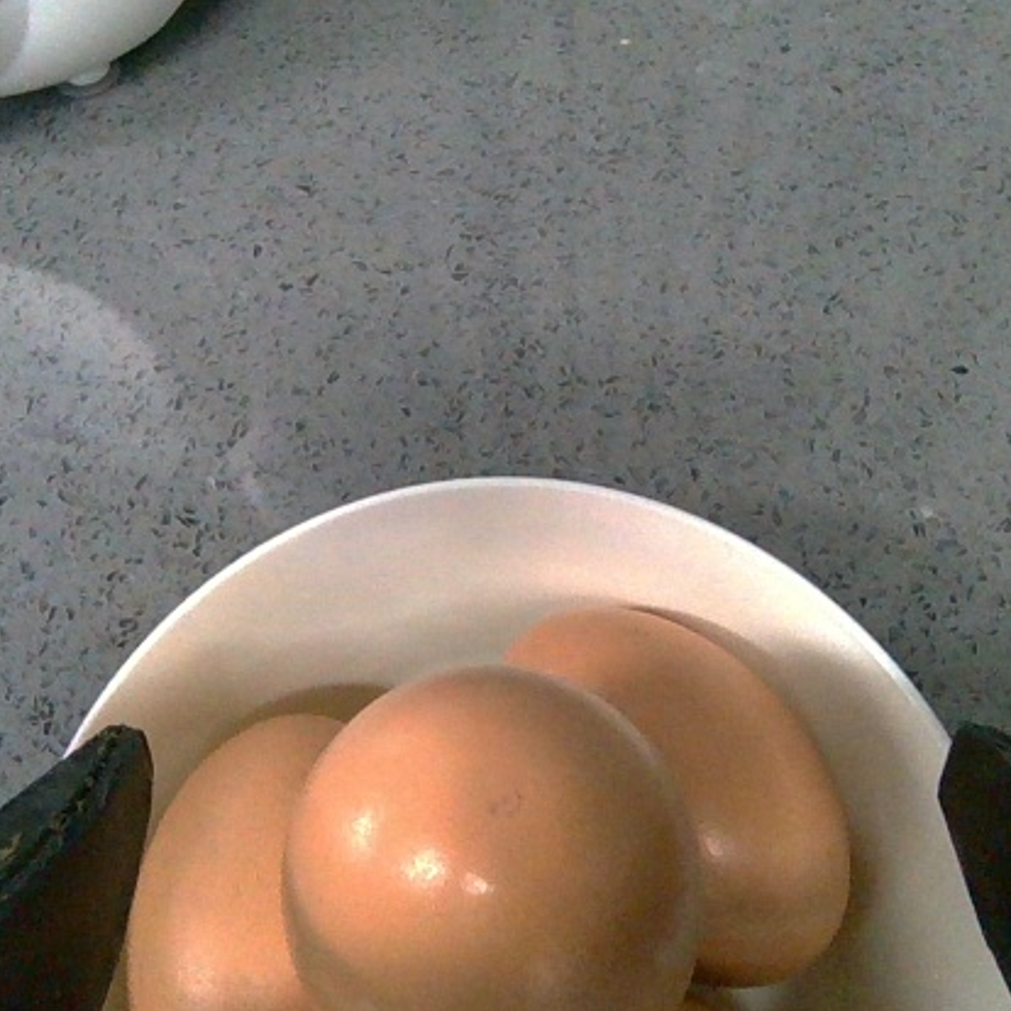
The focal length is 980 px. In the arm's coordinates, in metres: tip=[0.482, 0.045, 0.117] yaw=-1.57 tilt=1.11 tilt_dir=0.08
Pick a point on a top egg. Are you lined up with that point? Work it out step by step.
Top egg: pixel (489, 892)
Spot straight below the gripper: (528, 755)
Offset right in the image ≈ -0.002 m
Offset up in the image ≈ -0.017 m
Image right, in the arm's axes = (cos(yaw), sin(yaw)) = (cos(-1.57), sin(-1.57)) = (0.001, -1.000)
Image up, in the arm's axes = (-sin(yaw), cos(yaw)) = (1.000, 0.001)
Move = offset right × image right + offset up × image up = -0.002 × (0.001, -1.000) + (-0.017) × (1.000, 0.001) = (-0.017, 0.002) m
Goal = tip + move = (0.482, 0.045) + (-0.017, 0.002) = (0.465, 0.047) m
Length of the move = √((-0.017)² + 0.002²) = 0.017 m
Lined up (within 0.02 m)? 0.017 < 0.02, so yes
